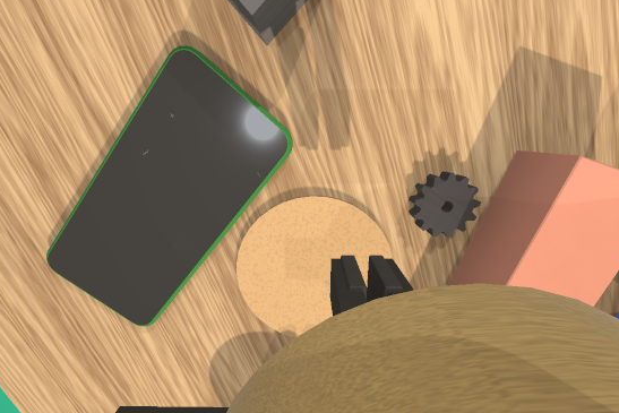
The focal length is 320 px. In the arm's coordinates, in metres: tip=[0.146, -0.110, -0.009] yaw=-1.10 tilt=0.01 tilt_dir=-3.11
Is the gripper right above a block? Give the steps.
Block: pixel (560, 225)
Where the gripper would land: (347, 240)
Error right in the picture: about 0.083 m
Error up in the picture: about 0.020 m
Picture right, in the arm's axes = (cos(yaw), sin(yaw)) = (cos(-1.10), sin(-1.10)) = (0.454, -0.891)
Picture up, in the arm's axes = (-sin(yaw), cos(yaw)) = (0.891, 0.454)
Move = error right * picture right + error up * picture up = 0.083 * (0.454, -0.891) + 0.020 * (0.891, 0.454) = (0.056, -0.065) m
New position = tip + move = (0.146, -0.110) + (0.056, -0.065) = (0.202, -0.175) m
Length of the move = sqrt(0.056^2 + (-0.065)^2) = 0.086 m
Lined up (within 0.02 m)? 0.086 >= 0.02, so no
